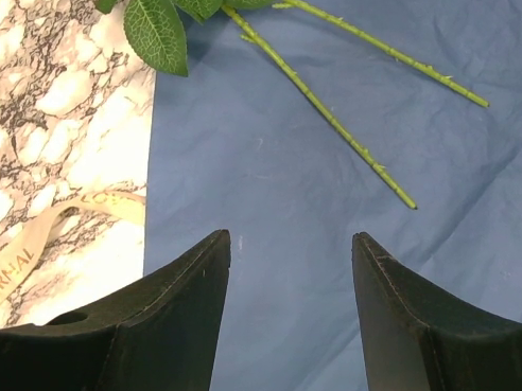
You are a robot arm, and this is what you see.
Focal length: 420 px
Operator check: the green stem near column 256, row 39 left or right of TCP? Aligning the TCP with the green stem near column 256, row 39 requires a shift to the left.
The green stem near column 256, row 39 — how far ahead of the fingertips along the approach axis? Moving straight along its axis, the tool tip reaches the level of the green stem near column 256, row 39 after 0.191 m.
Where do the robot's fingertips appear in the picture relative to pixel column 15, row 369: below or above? In the picture, the robot's fingertips are above pixel column 15, row 369.
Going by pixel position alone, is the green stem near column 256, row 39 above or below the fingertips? The green stem near column 256, row 39 appears above the fingertips in the frame.
